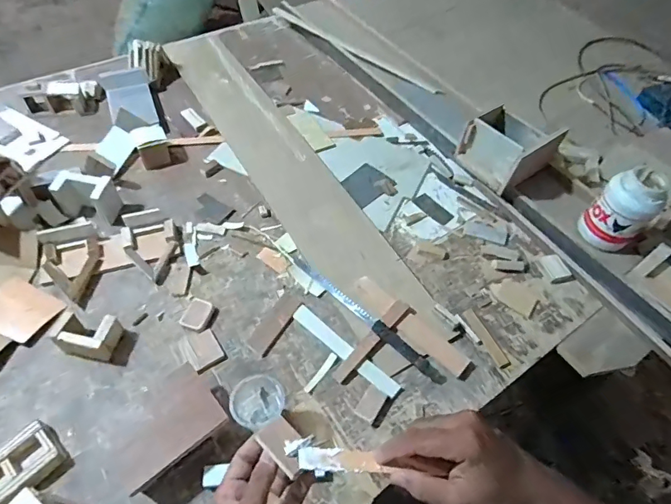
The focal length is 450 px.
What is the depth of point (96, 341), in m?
0.674
